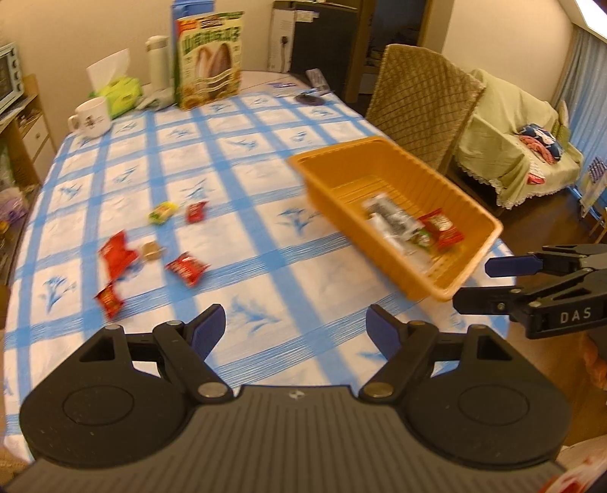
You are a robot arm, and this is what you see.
What's the camera's distance to the spot at pixel x=154, y=200? Roughly is fine. I'd estimate 0.39 meters.
What depth would a depth sensor at the camera report for the spot at pixel x=96, y=274? Roughly is fine. 0.29 meters, roughly.
The spot at pixel x=312, y=323 to the spot at pixel x=153, y=357, how far? Roughly is fine. I'd say 0.22 meters.
Am I right that the spot at pixel x=496, y=43 is closer to the camera than the spot at pixel x=312, y=323, or not? no
Find the depth of the spot at pixel x=465, y=158. Roughly is fine. The spot at pixel x=465, y=158 sits about 1.75 meters away.
Roughly how far is the spot at pixel x=95, y=137 from the spot at pixel x=496, y=43 in the actual scene? Roughly is fine. Around 2.73 meters.
